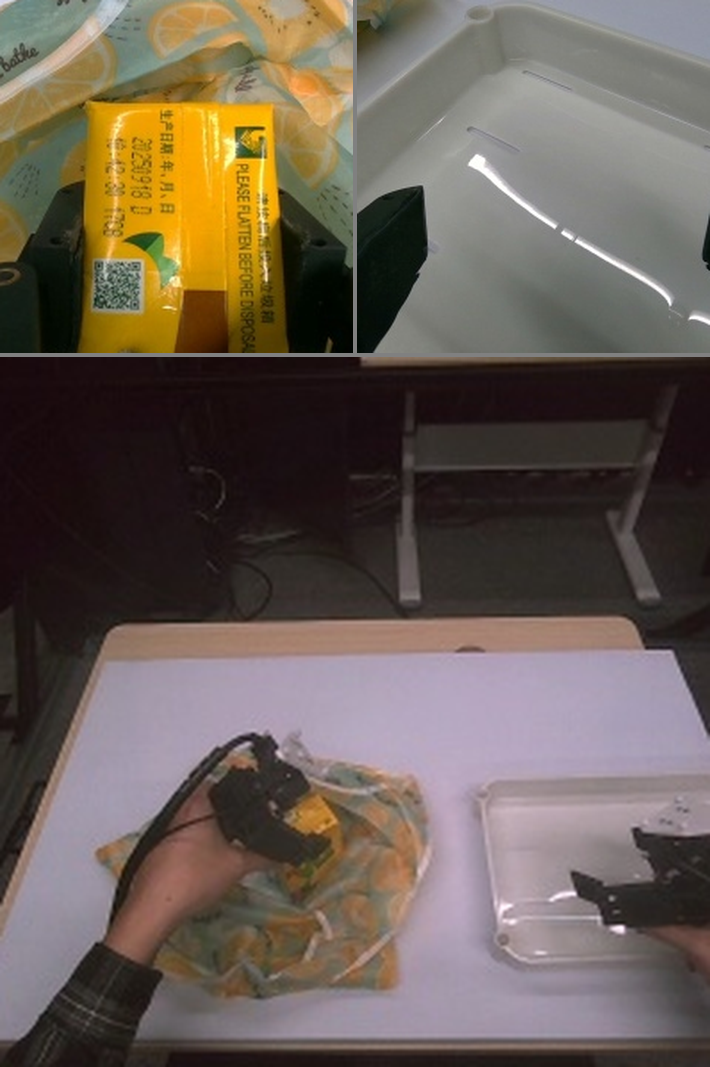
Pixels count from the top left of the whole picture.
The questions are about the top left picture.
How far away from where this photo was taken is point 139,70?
0.13 metres

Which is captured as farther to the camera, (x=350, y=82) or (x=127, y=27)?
(x=350, y=82)

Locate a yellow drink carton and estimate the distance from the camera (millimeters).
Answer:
(177, 248), 79 millimeters

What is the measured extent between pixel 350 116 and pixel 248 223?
0.363 feet

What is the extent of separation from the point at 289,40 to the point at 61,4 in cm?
9.0

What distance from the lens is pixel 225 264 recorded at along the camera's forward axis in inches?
3.13

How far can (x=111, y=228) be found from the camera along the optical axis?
7.9cm

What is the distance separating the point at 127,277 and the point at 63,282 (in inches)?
0.51

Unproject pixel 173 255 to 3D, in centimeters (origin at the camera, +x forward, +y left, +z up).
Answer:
(7.8, 0.1, -1.6)

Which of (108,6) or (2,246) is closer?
(108,6)

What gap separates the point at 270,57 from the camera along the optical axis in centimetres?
15.9

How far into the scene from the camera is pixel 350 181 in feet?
0.41

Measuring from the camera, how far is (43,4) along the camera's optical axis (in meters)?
0.13

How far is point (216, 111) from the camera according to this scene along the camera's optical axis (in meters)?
0.09

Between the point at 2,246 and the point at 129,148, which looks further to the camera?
the point at 2,246

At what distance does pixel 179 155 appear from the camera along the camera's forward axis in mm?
86

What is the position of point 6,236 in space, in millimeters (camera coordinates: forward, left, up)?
(171, 79, -28)
